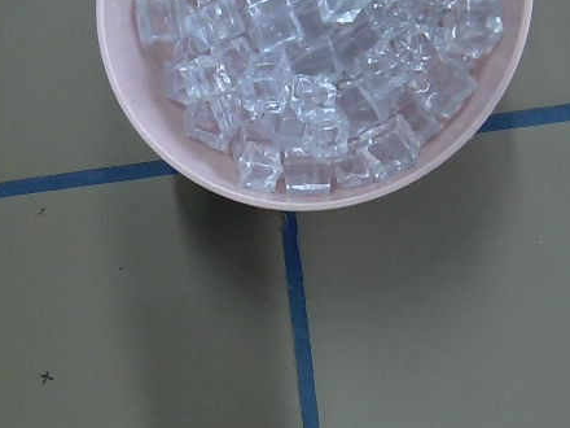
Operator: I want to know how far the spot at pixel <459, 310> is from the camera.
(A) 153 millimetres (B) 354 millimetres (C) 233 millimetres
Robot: (B) 354 millimetres
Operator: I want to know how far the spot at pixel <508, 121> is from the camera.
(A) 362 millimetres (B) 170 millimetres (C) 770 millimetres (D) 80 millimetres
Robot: (A) 362 millimetres
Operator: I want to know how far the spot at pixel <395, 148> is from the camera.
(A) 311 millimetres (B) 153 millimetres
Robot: (A) 311 millimetres
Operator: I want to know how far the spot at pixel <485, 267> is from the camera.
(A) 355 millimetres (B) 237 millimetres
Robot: (A) 355 millimetres
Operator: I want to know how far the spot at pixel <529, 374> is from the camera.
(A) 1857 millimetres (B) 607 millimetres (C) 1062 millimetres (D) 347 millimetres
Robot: (D) 347 millimetres
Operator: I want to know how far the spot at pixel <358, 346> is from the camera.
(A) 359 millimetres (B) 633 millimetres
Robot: (A) 359 millimetres
